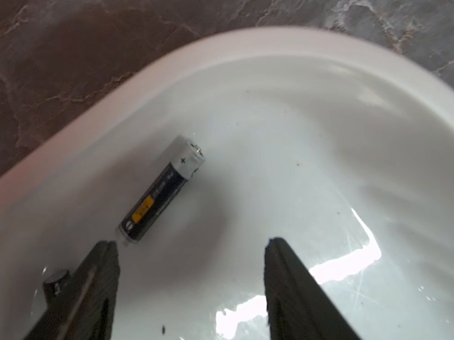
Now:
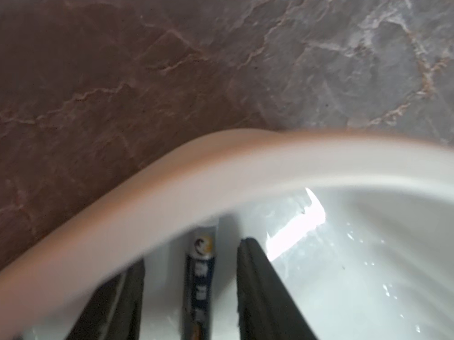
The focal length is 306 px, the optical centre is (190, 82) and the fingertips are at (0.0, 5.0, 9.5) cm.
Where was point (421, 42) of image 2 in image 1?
[387, 19]
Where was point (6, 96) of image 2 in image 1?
[63, 82]
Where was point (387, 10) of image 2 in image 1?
out of view
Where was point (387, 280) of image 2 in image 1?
[379, 221]
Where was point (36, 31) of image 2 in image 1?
[84, 33]
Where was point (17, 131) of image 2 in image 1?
[71, 108]
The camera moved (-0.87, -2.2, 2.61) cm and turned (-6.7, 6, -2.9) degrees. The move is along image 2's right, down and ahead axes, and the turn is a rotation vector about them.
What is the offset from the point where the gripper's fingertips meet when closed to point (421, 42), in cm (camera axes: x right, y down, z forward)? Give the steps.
Same point in image 1: (387, 19)
Lens distortion: small
Corrected for the turn = (387, 19) rotated by (6.7, -6, 2.9) degrees = (353, -5)
Shift in x = 353 - 421 = -68 px
Pixels from centre = 353 - 190 = 163 px
Depth = (focal length × move right - pixels from centre × move ahead) / shift = (306 × (-0.87) - 163 × 2.61) / (-68) = (-266.22 - 425.43) / (-68) = -691.65 / (-68) = 10.2 cm
Right of the camera = (x - centre x) × depth / focal length = (421 - 190) × 10.2 / 306 = 7.7 cm
Down from the camera = (y - centre y) × depth / focal length = (42 - 82) × 10.2 / 306 = -1.3 cm
From the fingertips = (right, down, depth) - fingertips = (7.7, -1.3, 10.2) - (0.0, 5.0, 9.5) = (7.7, -6.3, 0.7) cm
Would the fingertips close on that exact spot? no
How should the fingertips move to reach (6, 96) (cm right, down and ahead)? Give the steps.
Same point in image 1: (63, 82)
Lens distortion: small
Corrected for the turn = (63, 82) rotated by (6.7, -6, 2.9) degrees = (23, 37)
Shift in y = 37 - 96 = -59 px
Pixels from centre = 37 - 82 = -45 px
Depth = (focal length × move down - pixels from centre × move ahead) / shift = (306 × (-2.2) - (-45) × 2.61) / (-59) = (-673.2 - (-117.45)) / (-59) = -555.75 / (-59) = 9.4 cm
Right of the camera = (x - centre x) × depth / focal length = (6 - 190) × 9.4 / 306 = -5.7 cm
Down from the camera = (y - centre y) × depth / focal length = (96 - 82) × 9.4 / 306 = 0.4 cm
From the fingertips = (right, down, depth) - fingertips = (-5.7, 0.4, 9.4) - (0.0, 5.0, 9.5) = (-5.7, -4.6, -0.1) cm
Would the fingertips close on that exact spot? no
